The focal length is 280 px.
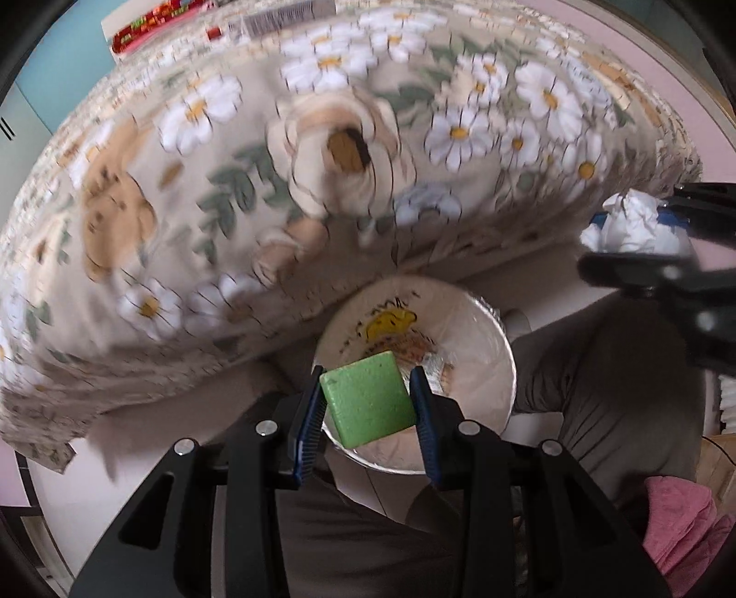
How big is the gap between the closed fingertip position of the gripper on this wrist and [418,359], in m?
0.481

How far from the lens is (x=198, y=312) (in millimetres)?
163

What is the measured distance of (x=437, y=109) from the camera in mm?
144

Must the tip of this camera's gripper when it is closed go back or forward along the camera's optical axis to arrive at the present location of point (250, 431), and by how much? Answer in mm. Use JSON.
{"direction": "back", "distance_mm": 58}

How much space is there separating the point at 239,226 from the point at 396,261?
13.0 centimetres

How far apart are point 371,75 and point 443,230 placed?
124 mm

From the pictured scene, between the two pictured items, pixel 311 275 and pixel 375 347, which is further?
pixel 375 347

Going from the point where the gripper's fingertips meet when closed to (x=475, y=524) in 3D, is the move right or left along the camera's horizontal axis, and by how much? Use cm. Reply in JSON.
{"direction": "right", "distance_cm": 2.2}

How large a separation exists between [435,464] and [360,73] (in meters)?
0.204

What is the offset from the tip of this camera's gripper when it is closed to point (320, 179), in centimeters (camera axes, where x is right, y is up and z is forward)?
(-2.8, 10.5, 1.3)

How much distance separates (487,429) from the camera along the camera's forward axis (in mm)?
74

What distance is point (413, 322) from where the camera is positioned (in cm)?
48.7

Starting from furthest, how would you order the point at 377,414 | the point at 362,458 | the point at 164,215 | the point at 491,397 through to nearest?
the point at 491,397 > the point at 362,458 > the point at 164,215 > the point at 377,414

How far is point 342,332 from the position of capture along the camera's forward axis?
383 mm

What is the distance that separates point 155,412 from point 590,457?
90.8 cm

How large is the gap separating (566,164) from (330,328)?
0.310 meters

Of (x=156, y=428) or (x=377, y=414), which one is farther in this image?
(x=156, y=428)

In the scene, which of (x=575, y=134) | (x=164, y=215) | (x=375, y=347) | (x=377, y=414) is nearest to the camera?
(x=377, y=414)

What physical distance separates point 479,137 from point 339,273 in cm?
14.0

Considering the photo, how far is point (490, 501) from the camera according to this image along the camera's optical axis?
0.048 metres

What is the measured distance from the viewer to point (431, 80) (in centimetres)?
13.9

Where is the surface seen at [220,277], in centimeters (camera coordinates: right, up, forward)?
(-9.2, 1.7, 15.4)

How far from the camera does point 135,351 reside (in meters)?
0.163

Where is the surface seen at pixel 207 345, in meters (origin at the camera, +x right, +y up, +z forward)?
(-0.149, -0.036, 0.223)

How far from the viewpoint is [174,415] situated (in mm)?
565

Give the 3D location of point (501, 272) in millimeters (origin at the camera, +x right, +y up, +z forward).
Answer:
(322, 83, 643)

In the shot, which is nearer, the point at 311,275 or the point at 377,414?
the point at 377,414
